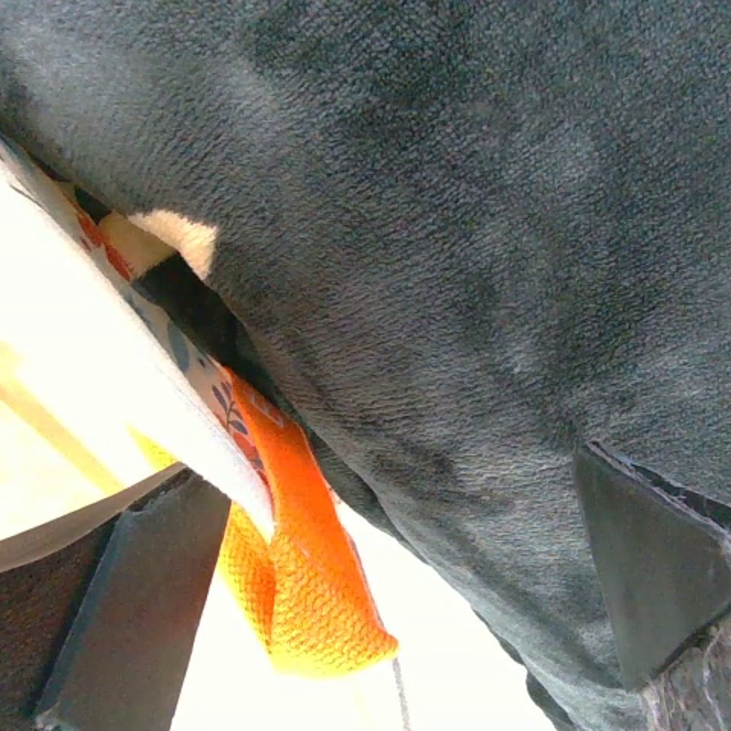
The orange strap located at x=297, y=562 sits 13.8 cm from the camera.
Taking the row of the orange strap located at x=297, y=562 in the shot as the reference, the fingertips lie above it.
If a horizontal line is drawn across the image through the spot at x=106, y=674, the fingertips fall above it.
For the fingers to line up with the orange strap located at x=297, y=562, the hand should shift 2.5 cm to the left.
